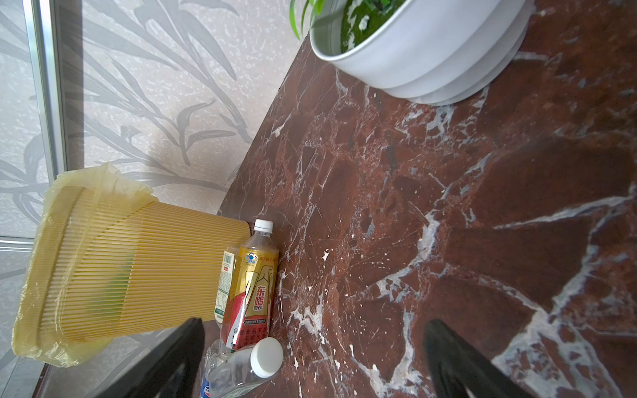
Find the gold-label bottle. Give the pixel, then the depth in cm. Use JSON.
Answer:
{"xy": [249, 286], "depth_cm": 33.7}

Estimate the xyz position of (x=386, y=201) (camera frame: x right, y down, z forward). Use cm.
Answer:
(7.8, 0.1, 22.9)

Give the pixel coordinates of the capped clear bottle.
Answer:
(234, 374)

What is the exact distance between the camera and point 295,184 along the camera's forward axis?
0.382m

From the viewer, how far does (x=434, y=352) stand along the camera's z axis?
8.5 cm

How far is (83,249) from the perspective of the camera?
317 mm

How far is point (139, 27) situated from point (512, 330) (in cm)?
63.2

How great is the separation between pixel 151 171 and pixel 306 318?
1.969 ft

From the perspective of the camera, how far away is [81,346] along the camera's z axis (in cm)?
32.7

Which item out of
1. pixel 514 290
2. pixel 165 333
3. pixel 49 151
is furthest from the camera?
pixel 165 333

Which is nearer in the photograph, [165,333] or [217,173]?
[217,173]

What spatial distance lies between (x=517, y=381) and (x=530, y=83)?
0.180 metres

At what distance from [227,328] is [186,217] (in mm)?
206

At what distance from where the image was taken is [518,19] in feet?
0.444

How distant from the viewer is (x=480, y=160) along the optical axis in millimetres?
169

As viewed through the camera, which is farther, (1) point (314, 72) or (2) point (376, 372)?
(1) point (314, 72)

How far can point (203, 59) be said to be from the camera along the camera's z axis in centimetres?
46.8

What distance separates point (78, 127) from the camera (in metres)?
0.503

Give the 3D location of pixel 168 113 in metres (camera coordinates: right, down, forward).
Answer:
(-0.336, -0.194, 0.531)
